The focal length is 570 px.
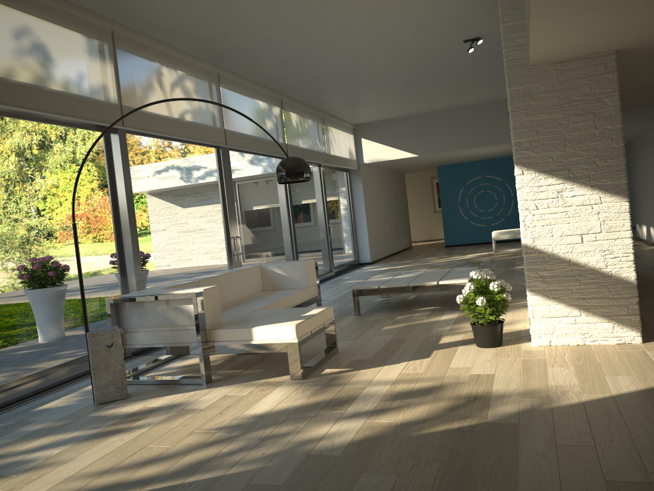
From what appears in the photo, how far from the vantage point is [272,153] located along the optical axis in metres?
8.18

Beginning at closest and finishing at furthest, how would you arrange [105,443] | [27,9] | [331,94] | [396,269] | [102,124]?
[105,443] < [27,9] < [102,124] < [331,94] < [396,269]

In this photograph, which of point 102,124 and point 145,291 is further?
point 102,124

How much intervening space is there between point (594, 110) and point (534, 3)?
1.39 m

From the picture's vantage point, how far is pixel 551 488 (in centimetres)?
203

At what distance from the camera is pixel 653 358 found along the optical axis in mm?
3419

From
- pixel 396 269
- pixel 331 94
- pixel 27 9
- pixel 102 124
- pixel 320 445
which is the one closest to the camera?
pixel 320 445

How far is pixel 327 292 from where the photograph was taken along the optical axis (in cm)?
834

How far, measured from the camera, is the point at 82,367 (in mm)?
4586

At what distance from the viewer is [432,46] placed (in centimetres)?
704

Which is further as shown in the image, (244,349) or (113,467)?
(244,349)

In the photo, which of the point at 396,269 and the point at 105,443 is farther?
the point at 396,269

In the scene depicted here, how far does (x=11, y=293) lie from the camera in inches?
161

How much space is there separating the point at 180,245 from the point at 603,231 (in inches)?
158

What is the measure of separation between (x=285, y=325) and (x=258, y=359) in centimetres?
84

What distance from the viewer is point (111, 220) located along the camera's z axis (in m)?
5.13

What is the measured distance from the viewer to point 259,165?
790 centimetres

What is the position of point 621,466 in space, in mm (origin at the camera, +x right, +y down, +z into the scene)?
(1110, 858, 2133)

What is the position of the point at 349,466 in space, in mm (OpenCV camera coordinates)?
(93, 960, 2386)

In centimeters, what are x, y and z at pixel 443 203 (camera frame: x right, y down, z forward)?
(312, -92, 1516)

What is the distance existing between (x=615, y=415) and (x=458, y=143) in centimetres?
948

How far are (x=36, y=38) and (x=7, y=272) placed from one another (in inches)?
70.1

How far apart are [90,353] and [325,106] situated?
23.4ft
